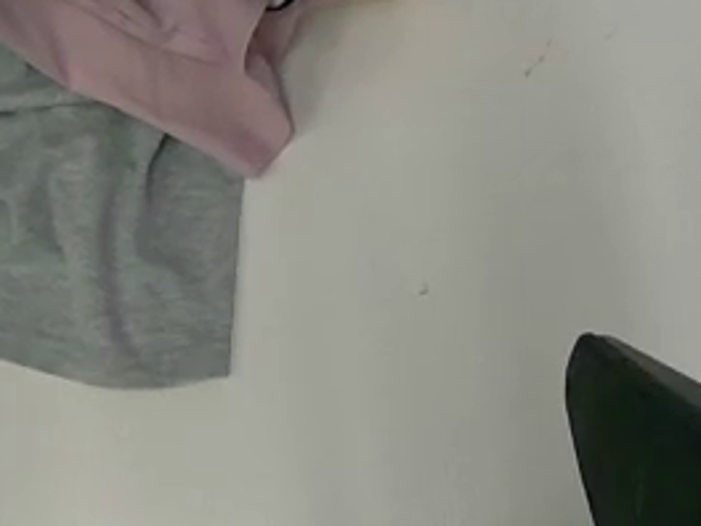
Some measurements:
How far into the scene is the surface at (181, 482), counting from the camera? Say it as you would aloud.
Nineteen inches.
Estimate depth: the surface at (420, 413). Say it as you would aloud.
Nineteen inches.
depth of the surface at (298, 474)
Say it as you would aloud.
Nineteen inches.
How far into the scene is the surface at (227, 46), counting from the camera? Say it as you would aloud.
Nineteen inches.
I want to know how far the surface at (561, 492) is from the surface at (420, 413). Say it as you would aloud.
Three inches.
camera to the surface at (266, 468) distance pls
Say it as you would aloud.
Nineteen inches.
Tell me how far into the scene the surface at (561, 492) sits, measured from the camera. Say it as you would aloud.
Eighteen inches.
